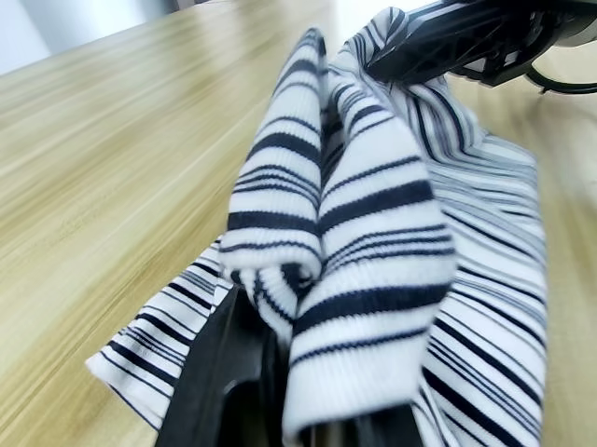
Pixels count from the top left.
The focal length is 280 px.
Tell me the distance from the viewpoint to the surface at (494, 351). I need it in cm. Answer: 10.6 cm
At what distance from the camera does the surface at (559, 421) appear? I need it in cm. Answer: 10.1 cm
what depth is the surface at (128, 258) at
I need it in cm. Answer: 18.3 cm
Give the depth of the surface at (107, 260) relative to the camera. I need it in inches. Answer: 7.2 in
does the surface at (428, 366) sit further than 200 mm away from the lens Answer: No
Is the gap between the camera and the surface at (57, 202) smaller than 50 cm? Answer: Yes
